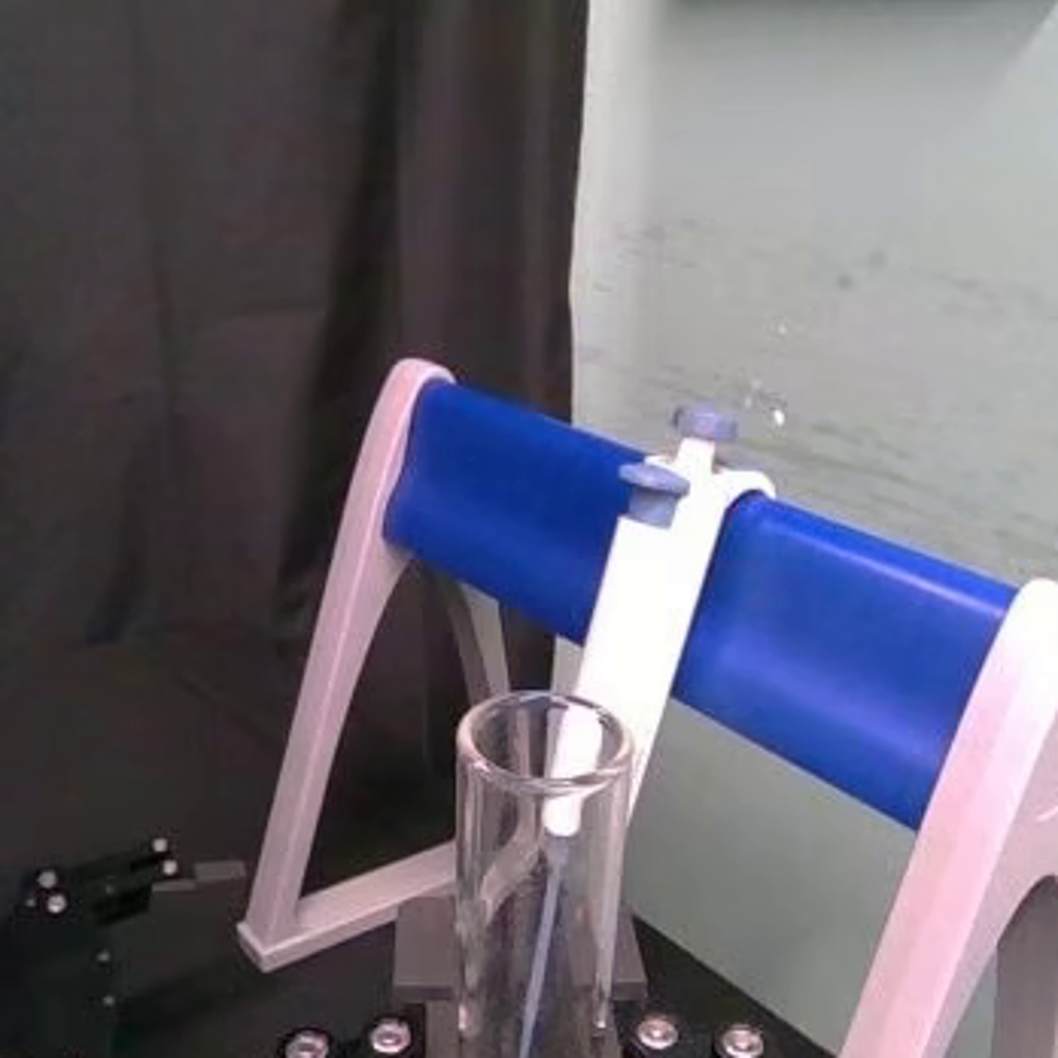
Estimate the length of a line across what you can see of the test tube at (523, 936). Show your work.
Actual size ≈ 1.7 cm
Edge pixels: (457, 934), (612, 939)
Size in pixels = sqrt((612 - 457)^2 + (939 - 934)^2) = 155 px
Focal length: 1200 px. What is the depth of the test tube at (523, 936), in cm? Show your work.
Depth = focal length * actual size / size in pixels = 1200 * 1.7 / 155 = 13.2 cm
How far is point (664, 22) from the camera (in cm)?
80.2
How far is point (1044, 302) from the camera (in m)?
0.656
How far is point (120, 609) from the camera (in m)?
0.843
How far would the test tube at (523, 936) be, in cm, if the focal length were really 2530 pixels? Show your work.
Depth = focal length * actual size / size in pixels = 2530 * 1.7 / 155 = 27.7 cm
